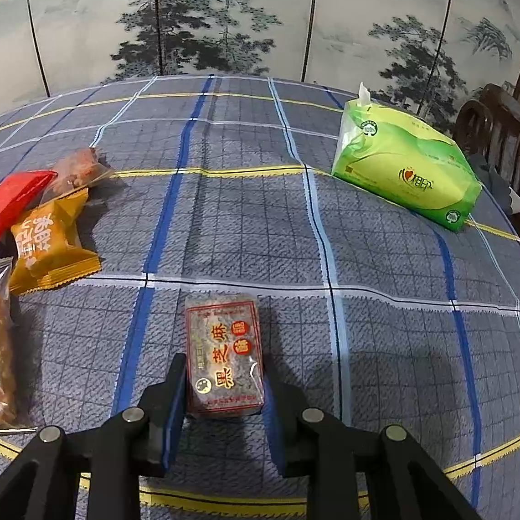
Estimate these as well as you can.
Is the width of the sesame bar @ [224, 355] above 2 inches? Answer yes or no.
No

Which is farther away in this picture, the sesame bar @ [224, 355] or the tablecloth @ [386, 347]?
The tablecloth

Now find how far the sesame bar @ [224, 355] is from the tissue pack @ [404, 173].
7.6 inches

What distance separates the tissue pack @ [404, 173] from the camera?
6.8 inches

